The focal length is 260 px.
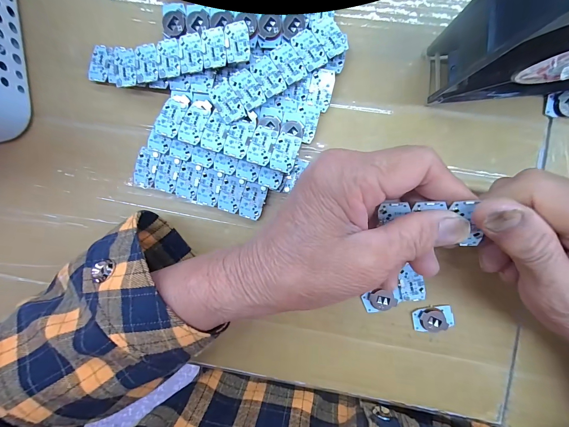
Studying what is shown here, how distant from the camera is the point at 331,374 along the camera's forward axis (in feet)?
0.70

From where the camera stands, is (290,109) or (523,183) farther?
(290,109)

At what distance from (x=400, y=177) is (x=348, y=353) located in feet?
0.50

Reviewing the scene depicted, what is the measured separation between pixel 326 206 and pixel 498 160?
16.8 centimetres

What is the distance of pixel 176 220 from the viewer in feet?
0.71

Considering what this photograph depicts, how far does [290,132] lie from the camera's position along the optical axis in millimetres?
199

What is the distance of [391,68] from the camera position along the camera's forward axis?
0.683 ft

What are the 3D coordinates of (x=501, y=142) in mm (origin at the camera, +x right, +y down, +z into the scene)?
(166, -55, 203)

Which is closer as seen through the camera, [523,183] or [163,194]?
[523,183]

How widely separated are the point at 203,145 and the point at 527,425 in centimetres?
32.7

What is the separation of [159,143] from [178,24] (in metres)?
0.09

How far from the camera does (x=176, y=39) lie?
0.20m

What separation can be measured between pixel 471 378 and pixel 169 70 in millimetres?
331

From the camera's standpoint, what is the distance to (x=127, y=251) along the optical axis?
160 millimetres

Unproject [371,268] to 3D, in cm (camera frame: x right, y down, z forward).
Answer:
(4.0, 2.6, 12.3)

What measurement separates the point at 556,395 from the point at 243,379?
0.24 m

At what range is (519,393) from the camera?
203 mm

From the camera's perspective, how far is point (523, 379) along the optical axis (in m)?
0.20

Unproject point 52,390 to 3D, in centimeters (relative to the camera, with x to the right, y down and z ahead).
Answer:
(-13.4, 10.2, 15.2)

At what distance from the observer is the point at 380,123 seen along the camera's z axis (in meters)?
0.21

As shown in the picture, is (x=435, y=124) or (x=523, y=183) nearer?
(x=523, y=183)
